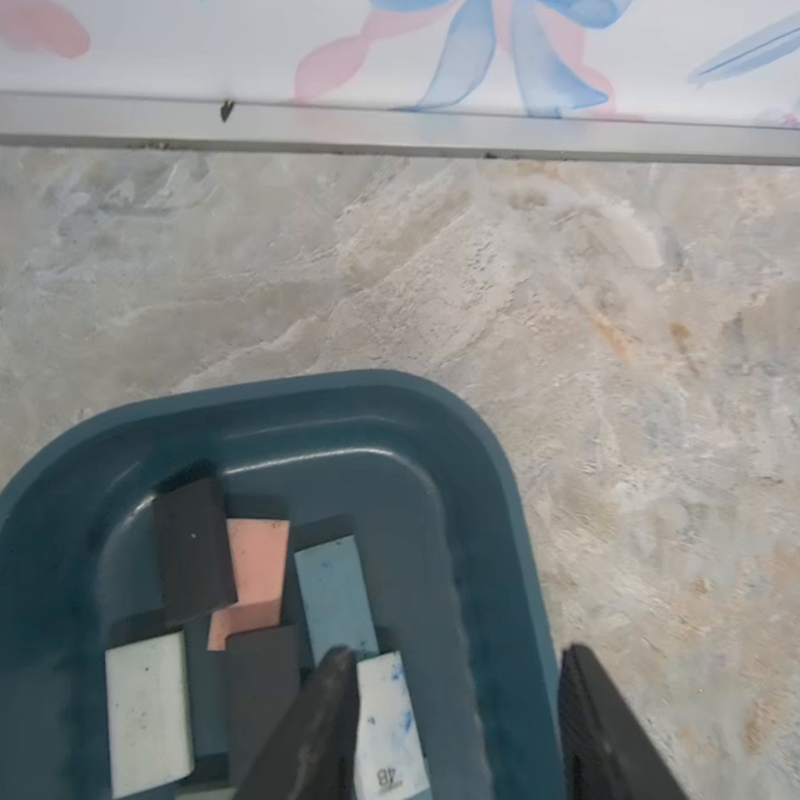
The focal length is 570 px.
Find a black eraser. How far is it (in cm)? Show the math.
Pixel: (191, 522)
Edge pixels: (158, 557), (230, 547)
Size in the image = √((230 - 158)² + (557 - 547)²) = 73 px
Actual size ≈ 2.7 cm
Distance = focal length × actual size / size in the image = 570 × 2.7 / 73 = 21.1 cm
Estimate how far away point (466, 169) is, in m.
0.31
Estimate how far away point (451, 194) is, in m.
0.30
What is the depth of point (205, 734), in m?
0.21
